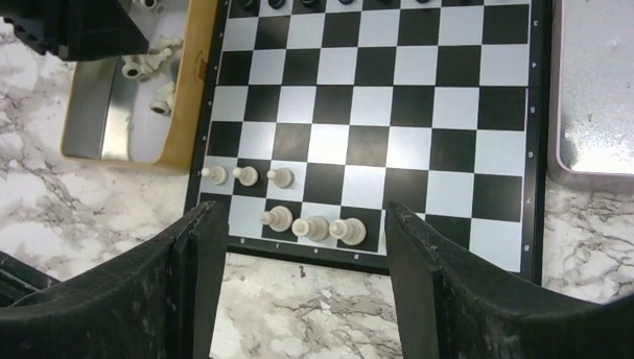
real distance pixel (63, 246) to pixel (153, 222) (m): 0.108
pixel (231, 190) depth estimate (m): 0.378
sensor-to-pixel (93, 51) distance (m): 0.359
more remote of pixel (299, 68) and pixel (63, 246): pixel (63, 246)
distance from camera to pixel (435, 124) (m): 0.330
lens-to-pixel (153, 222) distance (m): 0.420
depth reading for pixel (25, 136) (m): 0.492
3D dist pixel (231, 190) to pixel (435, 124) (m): 0.172
